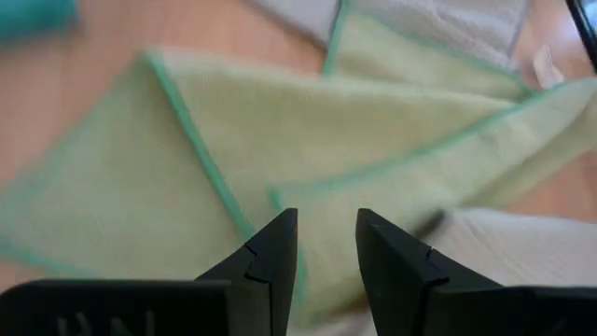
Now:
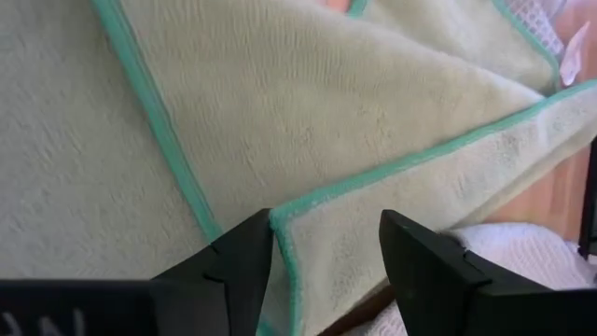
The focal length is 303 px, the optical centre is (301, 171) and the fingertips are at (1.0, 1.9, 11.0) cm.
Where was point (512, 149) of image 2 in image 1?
[492, 145]
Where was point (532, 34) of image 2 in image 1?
[482, 62]
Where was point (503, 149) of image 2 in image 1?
[483, 146]
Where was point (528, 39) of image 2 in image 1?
[481, 64]
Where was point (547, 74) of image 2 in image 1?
[512, 85]
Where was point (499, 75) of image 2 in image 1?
[462, 93]
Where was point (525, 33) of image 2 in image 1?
[474, 62]
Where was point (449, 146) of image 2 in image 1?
[429, 147]
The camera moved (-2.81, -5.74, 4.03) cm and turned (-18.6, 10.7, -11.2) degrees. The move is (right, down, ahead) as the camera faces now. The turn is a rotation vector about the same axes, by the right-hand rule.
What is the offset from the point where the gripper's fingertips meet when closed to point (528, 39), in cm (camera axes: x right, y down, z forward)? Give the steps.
In image 1: (481, 64)
Lens distortion: small
With the camera's turn undone = (481, 64) rotated by (18.6, -10.7, 11.2) degrees = (460, -9)
Parallax in x = 460 - 528 = -68 px
Pixels from centre = 460 - 301 = 159 px
Depth = (focal length * move right - pixels from centre * move ahead) / parallax = (303 * (-2.81) - 159 * 4.03) / (-68) = (-851.43 - 640.77) / (-68) = -1492.2 / (-68) = 21.9 cm
Right of the camera ~ 16.7 cm
Down from the camera ~ -9.6 cm
From the fingertips = (right, down, depth) - fingertips = (16.7, -9.6, 21.9) - (1.0, 1.9, 11.0) = (15.7, -11.5, 10.9) cm
Between the fingers? no
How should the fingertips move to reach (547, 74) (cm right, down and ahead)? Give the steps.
In image 1: (512, 85)
Lens distortion: small
With the camera's turn undone = (512, 85) rotated by (18.6, -10.7, 11.2) degrees = (479, 23)
Parallax in x = 479 - 547 = -68 px
Pixels from centre = 479 - 301 = 178 px
Depth = (focal length * move right - pixels from centre * move ahead) / parallax = (303 * (-2.81) - 178 * 4.03) / (-68) = (-851.43 - 717.34) / (-68) = -1568.77 / (-68) = 23.1 cm
Right of the camera ~ 19.0 cm
Down from the camera ~ -7.5 cm
From the fingertips = (right, down, depth) - fingertips = (19.0, -7.5, 23.1) - (1.0, 1.9, 11.0) = (18.0, -9.4, 12.1) cm
Between the fingers? no
